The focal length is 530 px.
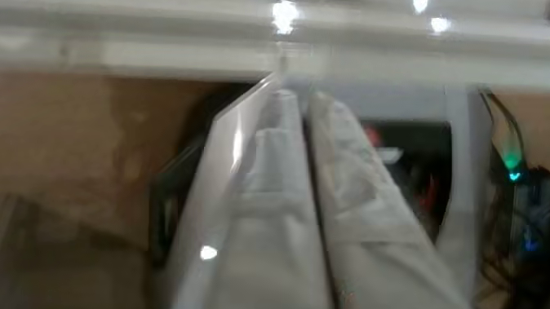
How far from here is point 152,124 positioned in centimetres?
94.1

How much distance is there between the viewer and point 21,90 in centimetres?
86.1

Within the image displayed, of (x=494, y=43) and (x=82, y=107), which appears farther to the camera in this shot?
(x=82, y=107)

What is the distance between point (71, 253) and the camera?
1013 mm

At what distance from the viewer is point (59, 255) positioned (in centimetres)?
100.7

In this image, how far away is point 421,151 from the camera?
806 millimetres

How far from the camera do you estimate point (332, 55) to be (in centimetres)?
32.3

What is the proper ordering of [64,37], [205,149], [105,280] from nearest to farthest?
[64,37] < [205,149] < [105,280]

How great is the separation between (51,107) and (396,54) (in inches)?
28.16

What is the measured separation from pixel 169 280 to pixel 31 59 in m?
0.587

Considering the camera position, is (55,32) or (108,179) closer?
(55,32)

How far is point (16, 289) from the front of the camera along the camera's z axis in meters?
0.923

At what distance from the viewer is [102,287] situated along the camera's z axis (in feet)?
3.486

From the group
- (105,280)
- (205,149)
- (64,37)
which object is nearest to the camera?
(64,37)

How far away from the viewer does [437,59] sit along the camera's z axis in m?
0.339

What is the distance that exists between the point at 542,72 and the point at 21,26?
33.4 centimetres

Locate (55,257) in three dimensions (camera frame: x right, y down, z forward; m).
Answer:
(-0.421, 0.197, 1.007)

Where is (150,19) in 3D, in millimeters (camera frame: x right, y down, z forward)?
(-76, -82, 318)

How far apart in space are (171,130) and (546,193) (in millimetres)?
813

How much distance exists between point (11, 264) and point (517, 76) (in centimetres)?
84.0

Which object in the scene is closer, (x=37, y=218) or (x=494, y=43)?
(x=494, y=43)

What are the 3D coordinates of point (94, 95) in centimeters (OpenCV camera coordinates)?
(-30.9, -10.0, 89.4)

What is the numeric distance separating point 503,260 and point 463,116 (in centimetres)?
59.2
